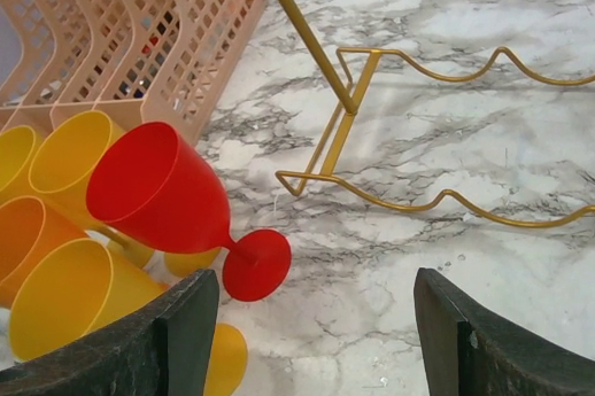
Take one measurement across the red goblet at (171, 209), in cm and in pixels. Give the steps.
Actual size ≈ 18.3 cm
Opposite edges: (109, 148), (262, 298)
Size in pixels = √((262 - 109)² + (298 - 148)²) = 214 px
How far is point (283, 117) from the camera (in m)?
0.569
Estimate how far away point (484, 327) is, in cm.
9.5
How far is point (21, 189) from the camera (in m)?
0.412
